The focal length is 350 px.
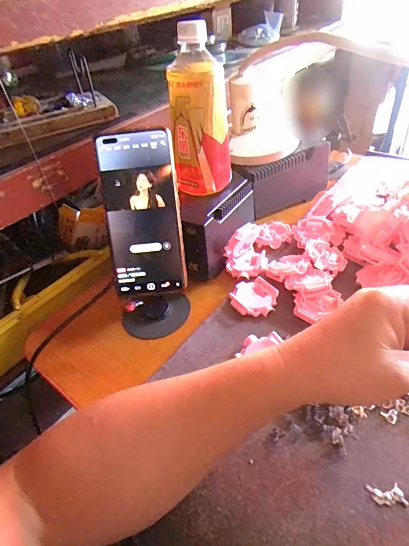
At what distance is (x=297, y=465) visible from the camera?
278 millimetres

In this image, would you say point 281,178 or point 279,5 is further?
point 279,5

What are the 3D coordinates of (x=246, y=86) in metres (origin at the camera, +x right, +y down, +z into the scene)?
(0.062, -0.276, 0.518)

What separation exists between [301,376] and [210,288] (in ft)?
0.77

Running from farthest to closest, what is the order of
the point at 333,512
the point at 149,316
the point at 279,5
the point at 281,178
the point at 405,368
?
the point at 279,5 → the point at 281,178 → the point at 149,316 → the point at 333,512 → the point at 405,368

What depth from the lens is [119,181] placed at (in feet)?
1.14

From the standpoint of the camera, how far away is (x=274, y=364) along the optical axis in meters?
0.24

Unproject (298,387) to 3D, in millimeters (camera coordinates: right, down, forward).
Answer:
(63, 76, 234)

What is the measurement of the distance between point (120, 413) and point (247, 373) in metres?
0.10

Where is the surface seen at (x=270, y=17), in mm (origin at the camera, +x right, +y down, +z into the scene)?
(140, -541, 741)

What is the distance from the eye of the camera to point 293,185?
55.7cm

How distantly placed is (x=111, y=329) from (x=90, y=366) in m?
0.05

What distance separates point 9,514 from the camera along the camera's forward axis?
0.733 feet

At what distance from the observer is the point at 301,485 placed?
10.54 inches

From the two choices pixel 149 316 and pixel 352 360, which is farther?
pixel 149 316

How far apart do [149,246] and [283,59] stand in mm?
518

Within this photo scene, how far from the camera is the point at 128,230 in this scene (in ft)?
1.18

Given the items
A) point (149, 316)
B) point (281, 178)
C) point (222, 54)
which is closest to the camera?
point (149, 316)

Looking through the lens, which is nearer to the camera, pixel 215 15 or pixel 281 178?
pixel 281 178

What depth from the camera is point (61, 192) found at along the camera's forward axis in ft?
1.38

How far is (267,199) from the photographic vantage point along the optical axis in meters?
0.55

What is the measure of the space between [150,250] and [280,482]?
23.7 centimetres

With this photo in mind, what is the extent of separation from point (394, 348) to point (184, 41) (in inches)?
14.50
